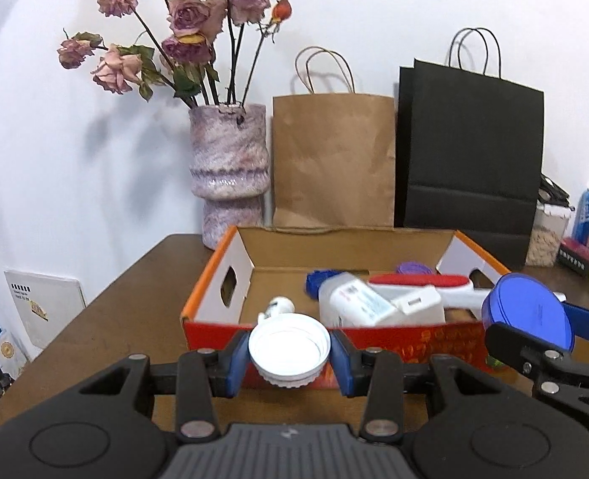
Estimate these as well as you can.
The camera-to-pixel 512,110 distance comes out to 0.391 meters.
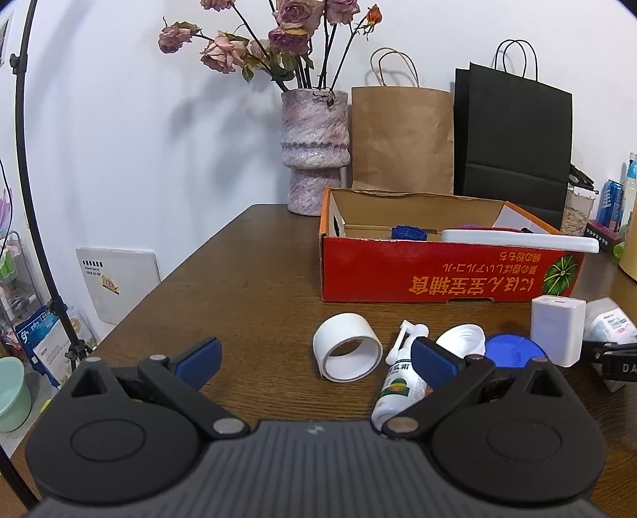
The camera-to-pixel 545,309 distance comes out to 0.191 meters.
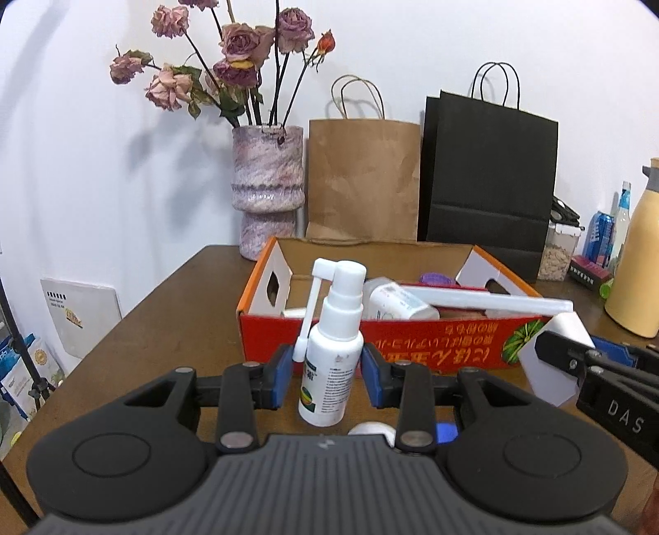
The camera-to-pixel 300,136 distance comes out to 0.490 meters.
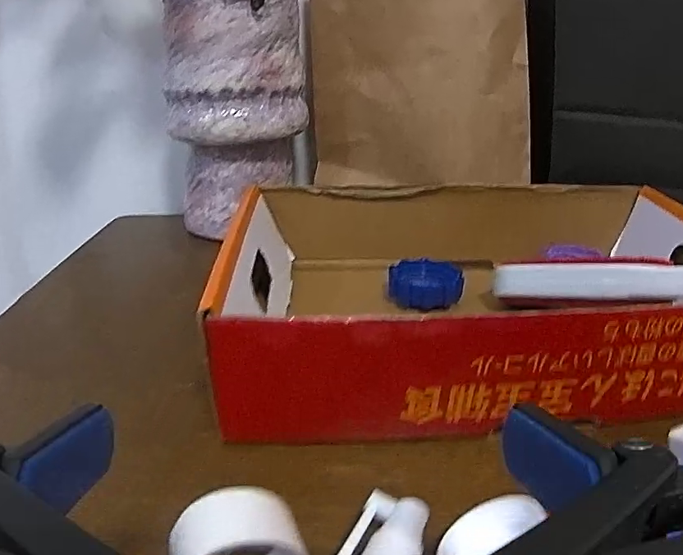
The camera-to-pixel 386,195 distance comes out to 0.472 meters.
